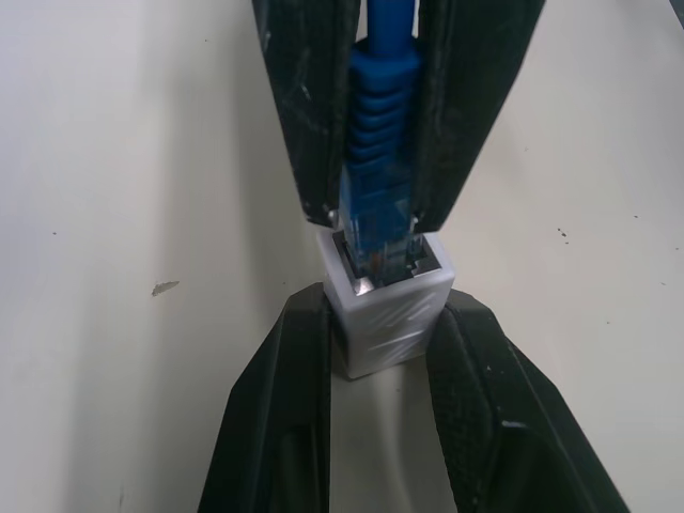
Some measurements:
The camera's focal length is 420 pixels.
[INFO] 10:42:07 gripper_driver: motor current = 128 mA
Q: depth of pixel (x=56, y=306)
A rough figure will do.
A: The camera is separated from pixel (x=56, y=306) by 10 centimetres.
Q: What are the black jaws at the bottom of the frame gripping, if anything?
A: They're gripping a small white block-shaped coupler with a socket in its top.
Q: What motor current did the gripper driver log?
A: The gripper driver logged a motor current of 128 mA.
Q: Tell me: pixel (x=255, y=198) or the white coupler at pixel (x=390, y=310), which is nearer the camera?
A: Of the white coupler at pixel (x=390, y=310) and pixel (x=255, y=198), the one nearer the lens is the white coupler at pixel (x=390, y=310).
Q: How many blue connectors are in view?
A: There is one blue connector in view.
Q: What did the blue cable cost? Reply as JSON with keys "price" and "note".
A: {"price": null, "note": "can't tell the price from a photo"}
